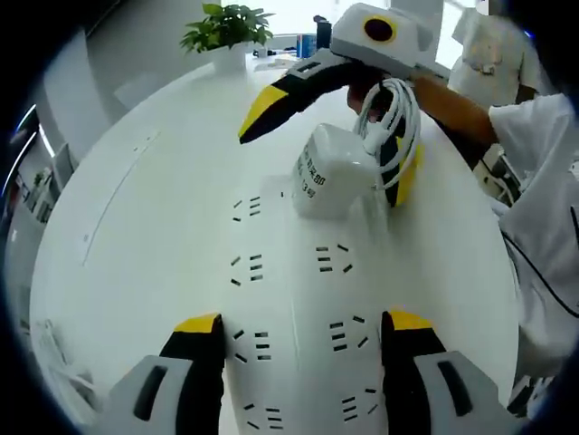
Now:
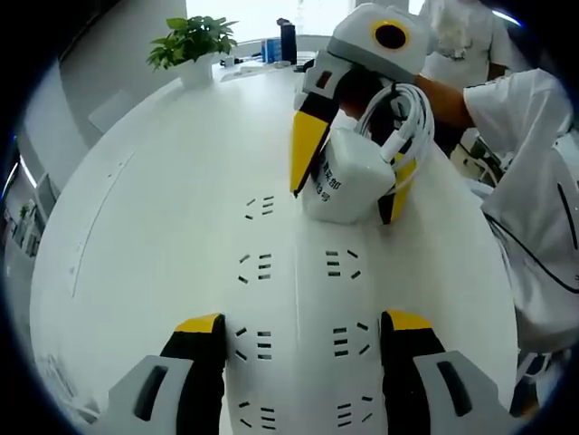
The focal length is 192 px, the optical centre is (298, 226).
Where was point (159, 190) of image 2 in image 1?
[188, 168]
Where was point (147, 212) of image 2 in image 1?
[173, 187]
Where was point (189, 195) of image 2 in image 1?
[219, 175]
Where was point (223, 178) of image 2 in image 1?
[255, 162]
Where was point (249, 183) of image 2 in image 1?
[282, 170]
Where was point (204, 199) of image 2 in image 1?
[235, 181]
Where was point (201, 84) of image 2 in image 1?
[233, 72]
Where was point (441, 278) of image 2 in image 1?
[455, 285]
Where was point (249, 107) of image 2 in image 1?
hidden
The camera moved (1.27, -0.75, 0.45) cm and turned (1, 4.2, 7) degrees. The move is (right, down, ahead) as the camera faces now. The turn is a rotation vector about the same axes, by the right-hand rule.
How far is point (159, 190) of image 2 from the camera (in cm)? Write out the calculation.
In image 1: (188, 168)
Lens distortion: too large to triangulate
Estimated depth ≈ 19.8 cm
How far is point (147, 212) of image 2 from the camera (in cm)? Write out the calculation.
In image 1: (173, 187)
Lens distortion: too large to triangulate
Estimated depth ≈ 17.9 cm
